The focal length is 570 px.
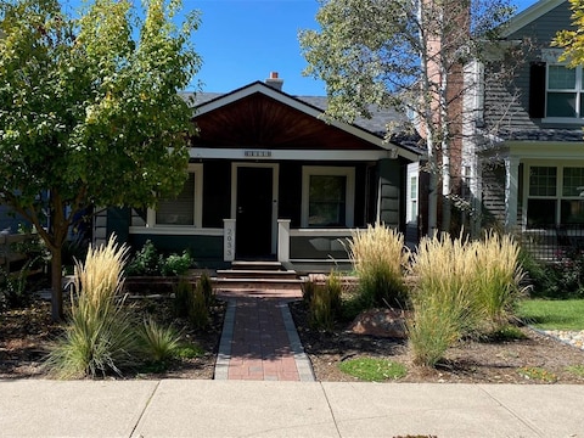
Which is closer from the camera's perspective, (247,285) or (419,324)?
(419,324)

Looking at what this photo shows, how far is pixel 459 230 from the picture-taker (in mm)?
15015

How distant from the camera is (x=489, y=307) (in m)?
7.97

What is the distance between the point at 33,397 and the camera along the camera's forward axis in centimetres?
517

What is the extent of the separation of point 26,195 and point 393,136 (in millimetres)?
8663

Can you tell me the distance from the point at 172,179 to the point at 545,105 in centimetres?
1139

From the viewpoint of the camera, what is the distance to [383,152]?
13141mm

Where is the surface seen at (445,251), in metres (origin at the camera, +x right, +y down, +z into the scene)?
(2.17, 0.46, 8.05)

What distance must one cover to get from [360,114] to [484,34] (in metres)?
3.23

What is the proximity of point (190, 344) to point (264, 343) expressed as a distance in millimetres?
1015

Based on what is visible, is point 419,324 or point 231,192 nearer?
point 419,324

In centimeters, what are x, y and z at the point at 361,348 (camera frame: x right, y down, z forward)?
(89, 165, 722)

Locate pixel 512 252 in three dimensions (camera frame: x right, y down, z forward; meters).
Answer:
(3.25, 0.49, 8.42)

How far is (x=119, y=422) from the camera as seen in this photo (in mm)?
4619

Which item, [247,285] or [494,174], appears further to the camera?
[494,174]

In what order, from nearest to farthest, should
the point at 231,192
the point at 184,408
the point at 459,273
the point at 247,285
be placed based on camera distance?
the point at 184,408 → the point at 459,273 → the point at 247,285 → the point at 231,192

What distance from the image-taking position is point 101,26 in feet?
24.1

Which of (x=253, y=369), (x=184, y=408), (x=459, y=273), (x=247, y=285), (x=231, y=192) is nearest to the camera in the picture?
(x=184, y=408)

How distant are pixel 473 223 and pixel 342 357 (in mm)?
8979

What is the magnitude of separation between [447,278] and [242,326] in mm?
3028

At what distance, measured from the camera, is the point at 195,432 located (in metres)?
4.47

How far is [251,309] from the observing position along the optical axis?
383 inches

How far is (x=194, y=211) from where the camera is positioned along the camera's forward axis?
14.1 m
